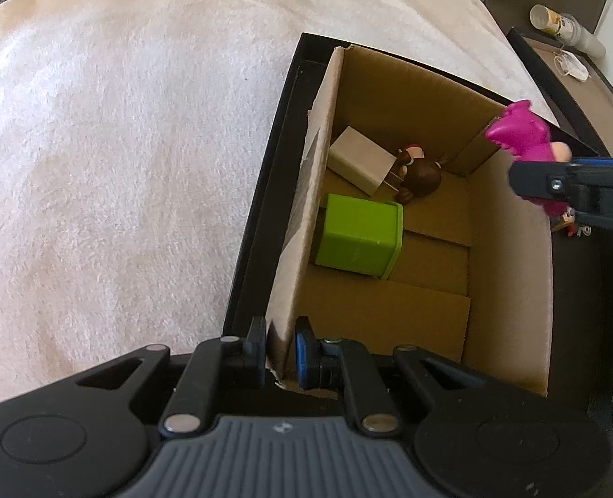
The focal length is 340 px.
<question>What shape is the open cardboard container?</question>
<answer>Rectangular</answer>
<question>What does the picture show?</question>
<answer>A black gripper is over an open cardboard box with a few small objects inside, next to a pale cloth, with a bright pink item near the right side.</answer>
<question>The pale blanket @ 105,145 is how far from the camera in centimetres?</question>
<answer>24.1 centimeters</answer>
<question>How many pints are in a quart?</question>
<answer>Two pints</answer>
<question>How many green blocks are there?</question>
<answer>There is one green block.</answer>
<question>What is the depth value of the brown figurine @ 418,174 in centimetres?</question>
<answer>24.2 centimeters</answer>
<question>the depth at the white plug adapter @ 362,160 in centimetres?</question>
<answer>24.0 centimeters</answer>
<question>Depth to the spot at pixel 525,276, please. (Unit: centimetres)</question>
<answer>18.7 centimeters</answer>
